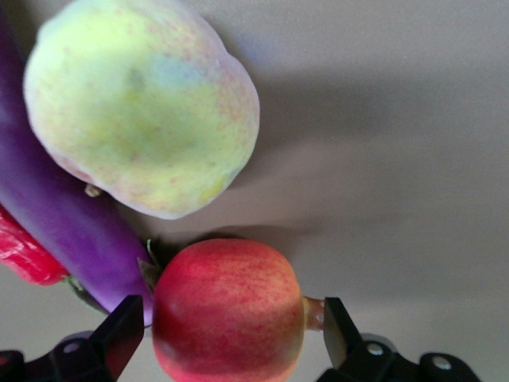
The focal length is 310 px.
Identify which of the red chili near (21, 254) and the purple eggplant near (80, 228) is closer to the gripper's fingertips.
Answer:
the purple eggplant
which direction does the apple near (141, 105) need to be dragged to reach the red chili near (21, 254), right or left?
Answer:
left
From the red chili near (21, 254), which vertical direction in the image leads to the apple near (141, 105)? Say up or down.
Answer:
up
